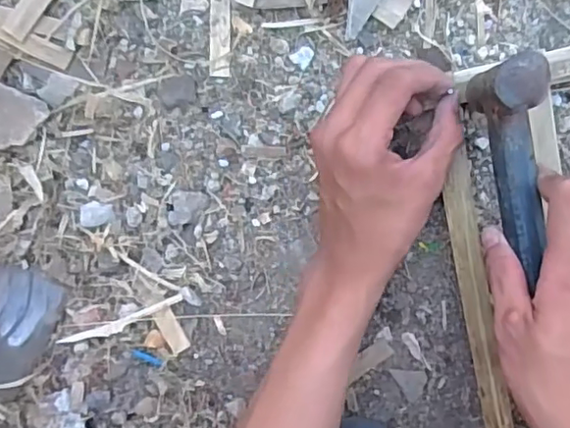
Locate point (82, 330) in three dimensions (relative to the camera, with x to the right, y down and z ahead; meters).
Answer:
(-0.149, 0.087, 0.469)

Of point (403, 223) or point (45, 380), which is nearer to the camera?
point (403, 223)

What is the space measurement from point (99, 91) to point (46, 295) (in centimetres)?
15.7

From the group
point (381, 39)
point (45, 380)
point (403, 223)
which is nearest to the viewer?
point (403, 223)

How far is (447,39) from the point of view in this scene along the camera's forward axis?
39.7 cm

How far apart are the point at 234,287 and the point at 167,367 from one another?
0.081m

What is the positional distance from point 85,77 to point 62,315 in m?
0.181

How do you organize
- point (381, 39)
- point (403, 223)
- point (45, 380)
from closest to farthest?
point (403, 223) < point (381, 39) < point (45, 380)

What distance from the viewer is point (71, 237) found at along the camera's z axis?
0.456 metres

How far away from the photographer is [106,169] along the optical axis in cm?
45.5

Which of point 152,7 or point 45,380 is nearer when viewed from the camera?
point 152,7

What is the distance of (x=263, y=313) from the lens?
1.478 ft

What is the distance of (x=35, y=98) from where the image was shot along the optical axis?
438 millimetres

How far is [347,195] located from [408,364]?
164mm

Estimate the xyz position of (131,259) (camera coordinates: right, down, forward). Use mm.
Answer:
(-111, 33, 456)

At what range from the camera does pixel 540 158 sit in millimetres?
378

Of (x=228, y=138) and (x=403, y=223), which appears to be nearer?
(x=403, y=223)

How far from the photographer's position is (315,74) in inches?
16.54

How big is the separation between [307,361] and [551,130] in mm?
223

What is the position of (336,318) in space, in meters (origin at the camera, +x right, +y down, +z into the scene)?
(0.033, 0.065, 0.365)

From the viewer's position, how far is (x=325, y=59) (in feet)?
1.373

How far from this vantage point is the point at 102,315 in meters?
0.467

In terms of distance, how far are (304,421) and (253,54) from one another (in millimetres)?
253
